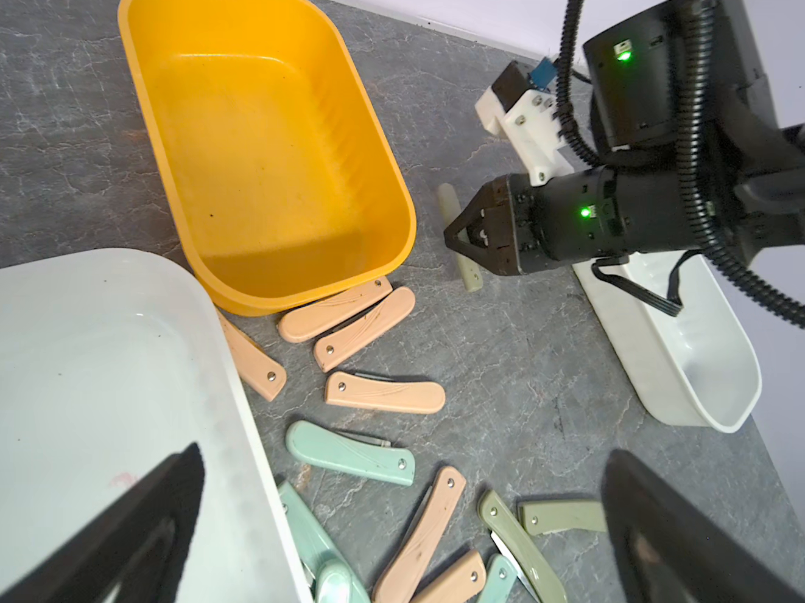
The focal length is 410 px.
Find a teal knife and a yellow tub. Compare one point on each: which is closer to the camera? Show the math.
Teal knife: pixel (362, 456), depth: about 28.9 cm
Yellow tub: pixel (281, 174), depth: about 34.8 cm
Comparison: 28.9 < 34.8
Closer to the camera: teal knife
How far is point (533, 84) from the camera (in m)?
0.248
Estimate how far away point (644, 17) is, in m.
0.186
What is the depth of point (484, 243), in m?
0.290
